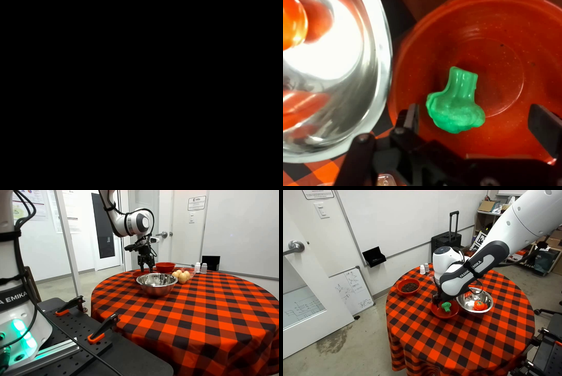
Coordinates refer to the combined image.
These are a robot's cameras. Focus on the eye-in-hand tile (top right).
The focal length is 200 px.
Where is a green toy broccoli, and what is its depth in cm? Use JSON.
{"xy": [456, 106], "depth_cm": 17.5}
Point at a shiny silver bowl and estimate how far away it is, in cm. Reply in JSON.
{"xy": [380, 57], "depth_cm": 13.3}
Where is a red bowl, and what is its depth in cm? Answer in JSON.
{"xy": [557, 44], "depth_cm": 15.2}
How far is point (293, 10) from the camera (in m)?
0.18
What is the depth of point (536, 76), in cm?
18.7
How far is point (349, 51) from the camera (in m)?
0.21
